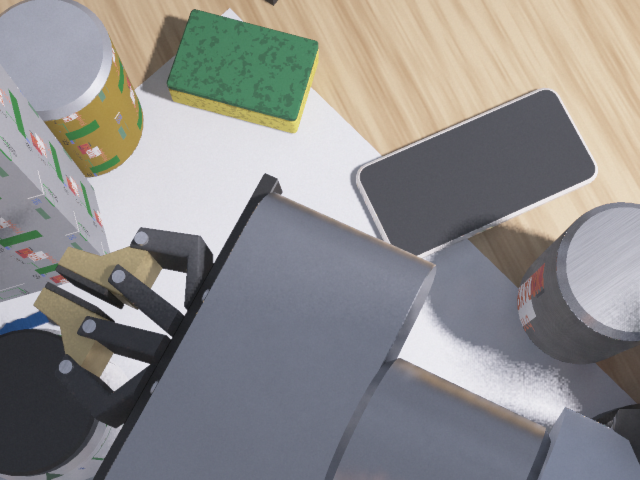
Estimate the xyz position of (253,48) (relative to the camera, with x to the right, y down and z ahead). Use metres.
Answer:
(-0.042, -0.122, 0.620)

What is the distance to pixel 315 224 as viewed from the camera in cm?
32.5

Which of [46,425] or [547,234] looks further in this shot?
[547,234]

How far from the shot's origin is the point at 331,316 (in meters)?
0.31

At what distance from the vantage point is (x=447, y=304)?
609 mm

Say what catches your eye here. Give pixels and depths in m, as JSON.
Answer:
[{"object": "sponge", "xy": [243, 71], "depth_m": 0.616}]

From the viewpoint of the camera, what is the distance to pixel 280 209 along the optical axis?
32.8 centimetres

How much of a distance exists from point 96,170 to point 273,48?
0.14 meters

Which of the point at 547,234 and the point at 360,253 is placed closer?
the point at 360,253

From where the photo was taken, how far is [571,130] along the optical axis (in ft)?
2.06

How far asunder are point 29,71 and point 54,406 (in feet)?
0.59

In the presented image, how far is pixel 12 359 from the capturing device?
0.50 meters

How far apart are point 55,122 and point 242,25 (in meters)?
0.15

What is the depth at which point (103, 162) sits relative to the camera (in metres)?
0.61

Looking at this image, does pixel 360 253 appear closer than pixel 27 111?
Yes

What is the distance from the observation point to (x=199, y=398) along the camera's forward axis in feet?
1.01

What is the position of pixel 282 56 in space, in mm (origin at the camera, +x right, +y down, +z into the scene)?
(-24, -116, 618)

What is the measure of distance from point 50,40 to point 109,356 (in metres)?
0.26
